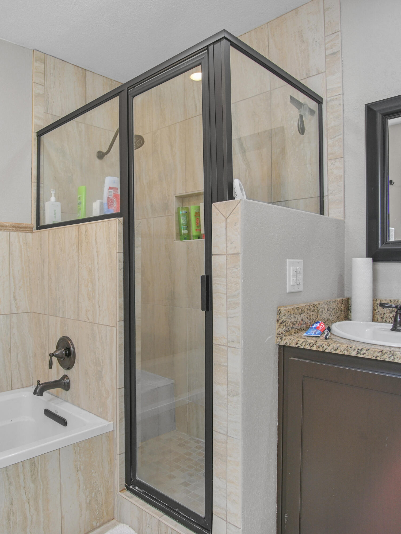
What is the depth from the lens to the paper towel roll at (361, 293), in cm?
163.0
